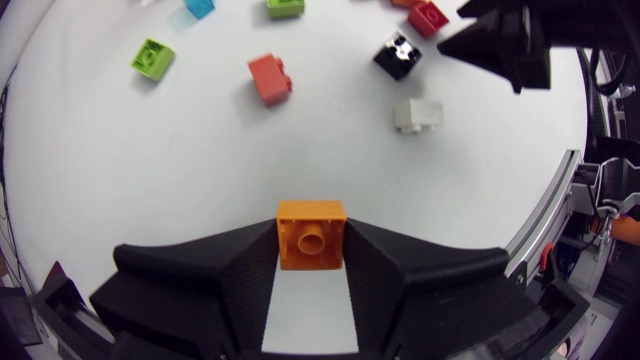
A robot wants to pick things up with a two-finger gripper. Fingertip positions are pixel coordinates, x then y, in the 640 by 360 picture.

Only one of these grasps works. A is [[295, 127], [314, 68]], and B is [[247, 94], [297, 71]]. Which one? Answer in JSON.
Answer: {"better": "B", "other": "slips"}

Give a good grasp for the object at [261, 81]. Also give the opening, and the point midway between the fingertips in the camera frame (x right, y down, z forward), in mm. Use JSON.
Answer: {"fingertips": [[246, 96], [300, 72]], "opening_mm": 47, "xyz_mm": [-29, -62, 170]}

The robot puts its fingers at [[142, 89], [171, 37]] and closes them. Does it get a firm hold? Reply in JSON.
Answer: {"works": true}

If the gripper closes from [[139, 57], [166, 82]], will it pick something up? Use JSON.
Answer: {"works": true}

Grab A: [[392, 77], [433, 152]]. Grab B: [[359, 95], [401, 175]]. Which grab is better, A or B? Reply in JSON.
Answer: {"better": "A", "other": "misses"}

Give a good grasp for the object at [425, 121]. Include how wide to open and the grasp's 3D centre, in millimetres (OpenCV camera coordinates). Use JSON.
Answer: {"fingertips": [[411, 95], [413, 145]], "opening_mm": 44, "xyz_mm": [88, -37, 179]}

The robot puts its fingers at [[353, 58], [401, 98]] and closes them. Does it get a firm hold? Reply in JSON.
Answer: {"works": false, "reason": "misses"}

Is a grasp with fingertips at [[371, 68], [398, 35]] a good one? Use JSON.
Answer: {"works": true}

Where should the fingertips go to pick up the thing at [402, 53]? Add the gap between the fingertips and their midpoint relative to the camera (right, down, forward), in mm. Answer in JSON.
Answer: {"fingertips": [[373, 39], [416, 79]], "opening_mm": 53, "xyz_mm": [77, -94, 179]}

